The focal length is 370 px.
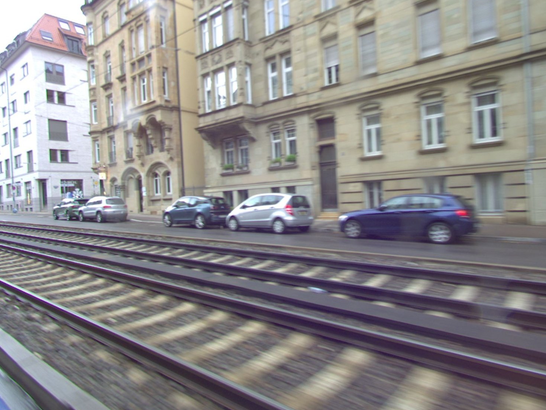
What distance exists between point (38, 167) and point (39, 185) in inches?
89.4

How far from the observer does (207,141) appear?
22839mm

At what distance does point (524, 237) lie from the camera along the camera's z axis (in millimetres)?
10760

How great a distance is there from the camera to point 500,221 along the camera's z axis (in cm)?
1352

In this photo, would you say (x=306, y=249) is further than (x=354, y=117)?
No

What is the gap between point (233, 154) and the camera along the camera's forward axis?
72.8ft

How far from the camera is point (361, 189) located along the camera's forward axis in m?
17.0

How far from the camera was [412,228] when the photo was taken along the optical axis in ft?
36.1

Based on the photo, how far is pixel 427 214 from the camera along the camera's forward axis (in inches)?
423

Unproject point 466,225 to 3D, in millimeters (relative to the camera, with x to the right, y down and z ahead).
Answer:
(5256, 544, 10181)

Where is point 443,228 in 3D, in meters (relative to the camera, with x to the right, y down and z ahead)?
(4.76, 0.64, 10.47)

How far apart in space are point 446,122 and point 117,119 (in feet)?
86.0

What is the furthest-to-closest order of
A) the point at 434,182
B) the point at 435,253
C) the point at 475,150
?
the point at 434,182, the point at 475,150, the point at 435,253

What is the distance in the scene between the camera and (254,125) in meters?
21.0

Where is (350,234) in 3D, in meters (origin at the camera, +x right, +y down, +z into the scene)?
(2.54, 0.94, 12.21)

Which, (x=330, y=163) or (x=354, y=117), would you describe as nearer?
(x=354, y=117)

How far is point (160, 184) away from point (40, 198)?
2595cm

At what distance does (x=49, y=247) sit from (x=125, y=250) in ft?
7.15

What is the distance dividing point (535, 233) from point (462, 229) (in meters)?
3.16

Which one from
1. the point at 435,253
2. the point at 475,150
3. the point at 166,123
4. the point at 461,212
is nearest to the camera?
the point at 435,253

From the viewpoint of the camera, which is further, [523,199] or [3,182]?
[3,182]

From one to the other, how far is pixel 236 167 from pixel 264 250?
44.3ft

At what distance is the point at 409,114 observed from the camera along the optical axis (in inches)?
609
